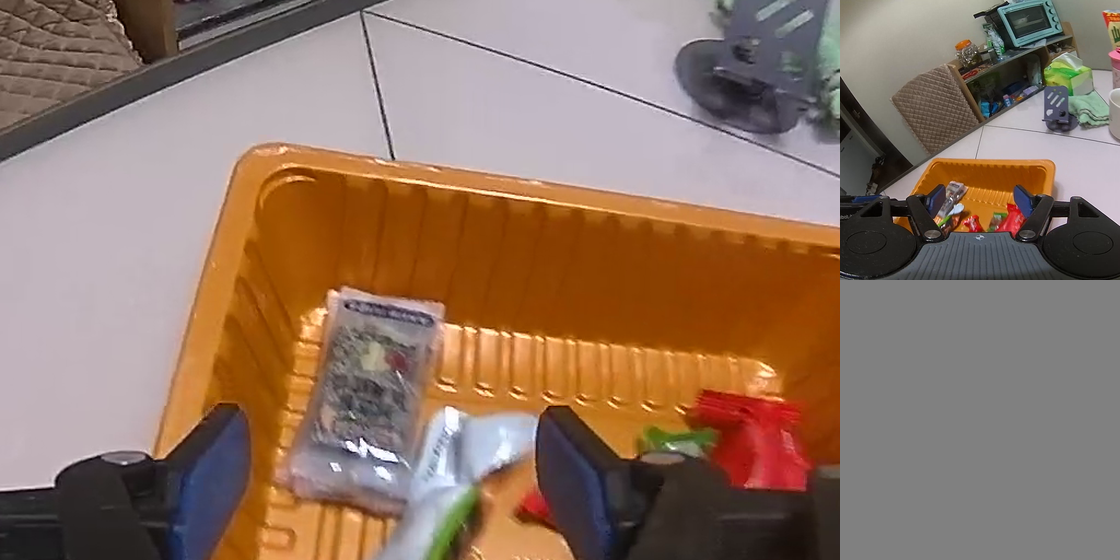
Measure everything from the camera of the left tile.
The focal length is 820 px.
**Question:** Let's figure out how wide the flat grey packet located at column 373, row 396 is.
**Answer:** 1.6 in

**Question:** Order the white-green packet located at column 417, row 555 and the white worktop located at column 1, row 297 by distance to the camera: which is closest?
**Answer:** the white-green packet

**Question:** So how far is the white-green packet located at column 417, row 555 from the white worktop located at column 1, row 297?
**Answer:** 8.3 in

